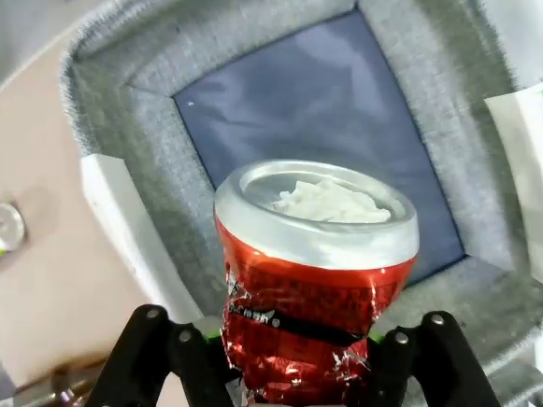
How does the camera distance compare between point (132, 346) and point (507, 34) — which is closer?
point (132, 346)

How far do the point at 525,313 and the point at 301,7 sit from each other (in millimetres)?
264

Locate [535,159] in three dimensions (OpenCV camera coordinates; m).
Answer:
(0.146, -0.025, 0.145)

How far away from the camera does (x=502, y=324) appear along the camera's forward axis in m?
0.185

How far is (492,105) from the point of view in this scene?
166 millimetres

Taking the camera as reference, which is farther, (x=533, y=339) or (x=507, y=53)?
(x=533, y=339)

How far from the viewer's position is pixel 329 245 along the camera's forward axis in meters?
0.089

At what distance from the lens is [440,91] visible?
210 mm

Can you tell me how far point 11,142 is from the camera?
10.25 inches

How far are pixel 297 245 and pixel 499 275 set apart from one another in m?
0.220

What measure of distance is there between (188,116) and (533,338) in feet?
0.942

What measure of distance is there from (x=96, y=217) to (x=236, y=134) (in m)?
0.141

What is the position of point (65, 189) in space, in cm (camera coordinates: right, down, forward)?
(-18.2, -1.3, 26.3)

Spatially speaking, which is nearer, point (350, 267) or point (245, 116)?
point (350, 267)

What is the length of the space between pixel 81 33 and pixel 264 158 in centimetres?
15.0

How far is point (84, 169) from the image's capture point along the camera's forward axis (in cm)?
15.2

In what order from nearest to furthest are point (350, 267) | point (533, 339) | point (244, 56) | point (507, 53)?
point (350, 267)
point (507, 53)
point (533, 339)
point (244, 56)

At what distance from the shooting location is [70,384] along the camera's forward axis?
0.248m

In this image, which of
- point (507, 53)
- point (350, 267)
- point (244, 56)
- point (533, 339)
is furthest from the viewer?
point (244, 56)

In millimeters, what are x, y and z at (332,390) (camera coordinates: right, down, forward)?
(18, 56, 89)

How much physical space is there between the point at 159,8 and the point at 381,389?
0.204 metres

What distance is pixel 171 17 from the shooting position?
0.581 feet

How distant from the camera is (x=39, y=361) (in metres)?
0.288
